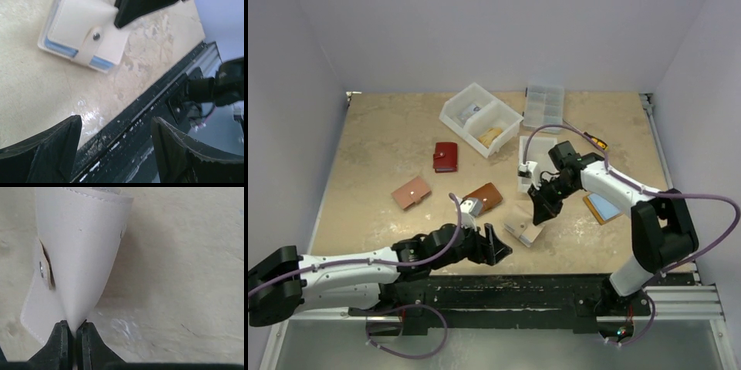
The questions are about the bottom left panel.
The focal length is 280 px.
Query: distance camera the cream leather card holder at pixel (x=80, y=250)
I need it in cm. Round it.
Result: 12 cm
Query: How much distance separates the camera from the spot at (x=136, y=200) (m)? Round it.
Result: 0.19 m
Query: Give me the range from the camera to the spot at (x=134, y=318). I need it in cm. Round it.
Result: 21 cm
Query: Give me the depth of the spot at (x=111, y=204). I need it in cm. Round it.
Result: 12 cm
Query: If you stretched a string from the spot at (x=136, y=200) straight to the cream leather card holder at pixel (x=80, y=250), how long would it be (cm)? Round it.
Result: 8 cm
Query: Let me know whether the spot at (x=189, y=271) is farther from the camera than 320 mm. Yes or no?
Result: No
